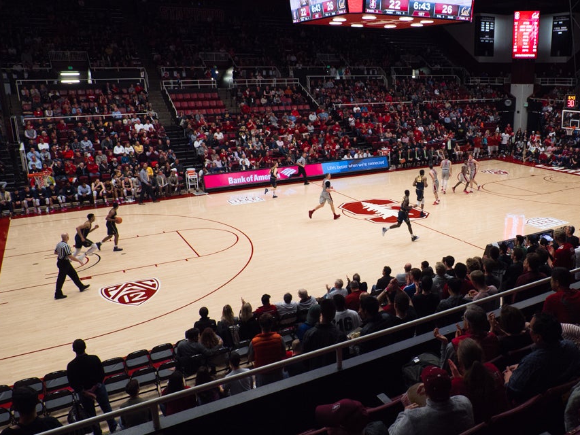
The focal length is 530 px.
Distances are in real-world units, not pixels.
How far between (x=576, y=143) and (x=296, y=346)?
27688 mm

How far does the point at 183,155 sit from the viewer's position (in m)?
25.8

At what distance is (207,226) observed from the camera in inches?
691

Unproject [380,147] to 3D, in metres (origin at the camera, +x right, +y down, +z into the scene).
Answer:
(5.00, -3.87, 28.62)

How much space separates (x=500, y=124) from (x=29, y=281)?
30.9m

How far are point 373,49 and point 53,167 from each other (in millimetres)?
22925

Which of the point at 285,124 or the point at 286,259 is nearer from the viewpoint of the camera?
the point at 286,259

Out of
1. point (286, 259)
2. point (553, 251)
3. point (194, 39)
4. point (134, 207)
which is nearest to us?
point (553, 251)

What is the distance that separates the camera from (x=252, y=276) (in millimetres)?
12701

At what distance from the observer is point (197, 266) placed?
44.9ft

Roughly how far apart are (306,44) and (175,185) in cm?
1695

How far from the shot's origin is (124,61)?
30.1 meters

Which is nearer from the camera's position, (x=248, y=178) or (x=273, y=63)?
(x=248, y=178)

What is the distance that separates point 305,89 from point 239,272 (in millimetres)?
21242

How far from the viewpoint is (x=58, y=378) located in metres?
7.75

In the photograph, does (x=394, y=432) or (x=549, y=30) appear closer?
(x=394, y=432)

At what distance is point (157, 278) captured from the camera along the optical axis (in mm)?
12976

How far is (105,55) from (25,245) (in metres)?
16.6

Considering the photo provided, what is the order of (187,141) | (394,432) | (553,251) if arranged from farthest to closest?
(187,141), (553,251), (394,432)

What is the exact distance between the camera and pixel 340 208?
1923cm

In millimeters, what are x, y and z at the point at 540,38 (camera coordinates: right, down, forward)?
(17976, -12952, 35578)

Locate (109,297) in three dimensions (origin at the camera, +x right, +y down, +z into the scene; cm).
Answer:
(-371, 168, 1208)

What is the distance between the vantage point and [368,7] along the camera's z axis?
19.9 m
